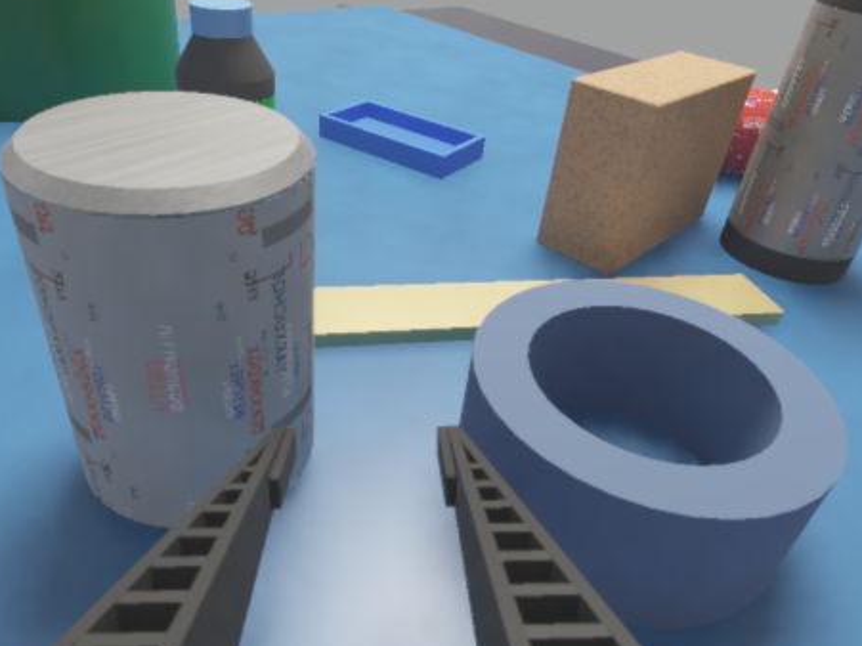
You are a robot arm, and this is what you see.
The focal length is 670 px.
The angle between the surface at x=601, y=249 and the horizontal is 90°.
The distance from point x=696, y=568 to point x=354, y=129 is 36.6 centimeters.
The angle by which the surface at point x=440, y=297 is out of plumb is 90°.
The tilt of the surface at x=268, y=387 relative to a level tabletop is 90°.
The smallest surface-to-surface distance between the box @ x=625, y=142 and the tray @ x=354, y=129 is 9.0 centimeters.
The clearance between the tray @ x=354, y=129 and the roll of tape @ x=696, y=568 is 20.2 centimeters.
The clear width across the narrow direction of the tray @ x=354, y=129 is 4.7 centimeters.
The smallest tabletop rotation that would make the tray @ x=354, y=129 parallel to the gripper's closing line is 37°.
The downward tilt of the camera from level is 34°.
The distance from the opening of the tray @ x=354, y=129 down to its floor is 1.2 centimeters.
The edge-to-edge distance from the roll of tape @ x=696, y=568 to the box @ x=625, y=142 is 9.1 centimeters.
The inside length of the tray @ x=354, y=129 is 9.6 centimeters.
